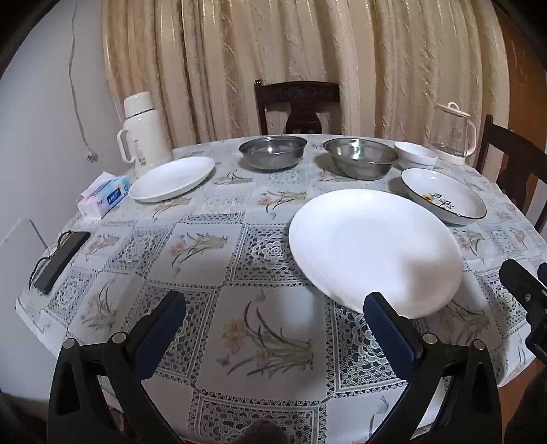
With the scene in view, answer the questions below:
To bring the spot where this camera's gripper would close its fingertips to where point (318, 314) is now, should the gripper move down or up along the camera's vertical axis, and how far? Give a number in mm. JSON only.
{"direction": "down", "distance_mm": 40}

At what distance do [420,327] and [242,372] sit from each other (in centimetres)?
16.3

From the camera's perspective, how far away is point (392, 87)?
637mm

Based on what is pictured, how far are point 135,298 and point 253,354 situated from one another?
151mm

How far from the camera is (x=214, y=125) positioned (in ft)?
2.774

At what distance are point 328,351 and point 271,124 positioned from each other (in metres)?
0.970

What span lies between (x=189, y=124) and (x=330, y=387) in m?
1.045

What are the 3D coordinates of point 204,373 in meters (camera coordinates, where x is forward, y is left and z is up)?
(0.135, 0.057, -0.116)

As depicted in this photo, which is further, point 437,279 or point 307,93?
point 307,93

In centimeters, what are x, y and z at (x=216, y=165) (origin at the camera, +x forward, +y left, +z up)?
(49.4, 14.5, 16.3)

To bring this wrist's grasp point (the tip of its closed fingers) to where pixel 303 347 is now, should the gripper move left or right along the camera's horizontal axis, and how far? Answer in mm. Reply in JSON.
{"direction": "right", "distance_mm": 24}

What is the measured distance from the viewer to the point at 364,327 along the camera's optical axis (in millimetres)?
158

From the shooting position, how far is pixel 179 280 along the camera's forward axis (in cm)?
21.5

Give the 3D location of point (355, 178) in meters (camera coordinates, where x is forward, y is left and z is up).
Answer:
(0.382, -0.159, 0.101)

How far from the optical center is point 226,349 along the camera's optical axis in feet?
0.504

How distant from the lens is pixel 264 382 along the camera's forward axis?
130 millimetres

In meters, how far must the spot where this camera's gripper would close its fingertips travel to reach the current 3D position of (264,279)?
0.083

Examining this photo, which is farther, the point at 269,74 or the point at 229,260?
the point at 269,74

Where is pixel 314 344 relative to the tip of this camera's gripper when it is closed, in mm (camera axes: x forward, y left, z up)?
(22, -33, -59)

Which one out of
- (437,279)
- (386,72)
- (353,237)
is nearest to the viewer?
(437,279)

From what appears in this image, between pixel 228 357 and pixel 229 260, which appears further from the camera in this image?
pixel 229 260

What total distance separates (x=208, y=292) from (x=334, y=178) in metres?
0.307

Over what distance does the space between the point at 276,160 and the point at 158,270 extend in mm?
284

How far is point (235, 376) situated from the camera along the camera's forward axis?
13.4cm

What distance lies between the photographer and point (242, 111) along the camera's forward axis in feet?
2.809

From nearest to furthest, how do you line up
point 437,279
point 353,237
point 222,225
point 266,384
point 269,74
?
point 266,384 → point 437,279 → point 353,237 → point 222,225 → point 269,74

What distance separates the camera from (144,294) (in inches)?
7.83
